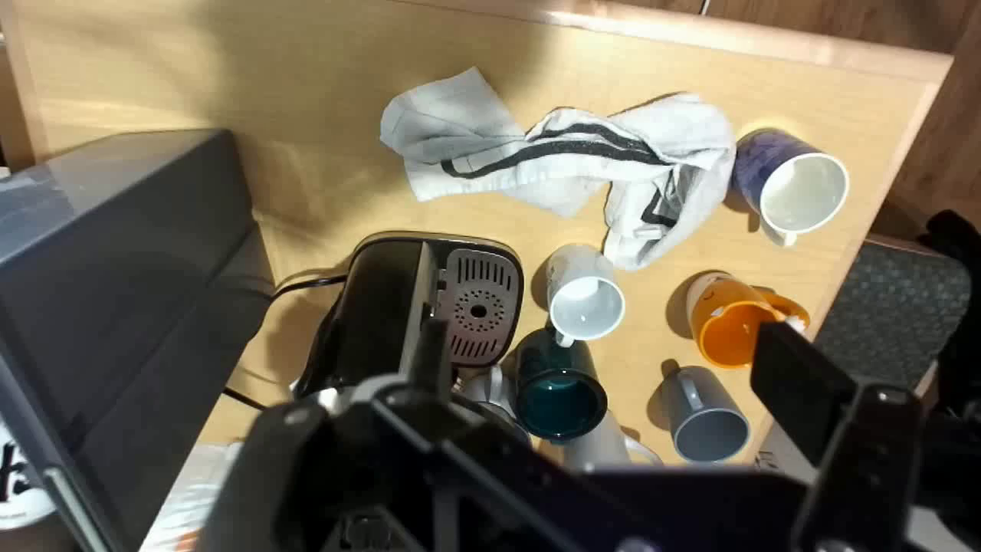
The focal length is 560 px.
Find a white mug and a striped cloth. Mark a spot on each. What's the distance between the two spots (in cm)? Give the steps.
White mug: at (585, 299), depth ≈ 61.3 cm
Striped cloth: at (556, 157), depth ≈ 53.3 cm
Gap across the image ≈ 14.3 cm
Depth gap = 61.3 - 53.3 = 8.0 cm
Straight-line distance = sqrt(gap across the image^2 + depth gap^2) = sqrt(14.3^2 + 8.0^2) = 16.4 cm
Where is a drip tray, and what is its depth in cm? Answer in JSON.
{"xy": [480, 302], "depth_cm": 62.5}
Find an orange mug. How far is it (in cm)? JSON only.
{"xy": [728, 330], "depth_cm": 63.1}
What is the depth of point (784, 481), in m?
0.09
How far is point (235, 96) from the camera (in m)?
0.54
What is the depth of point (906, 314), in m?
1.08
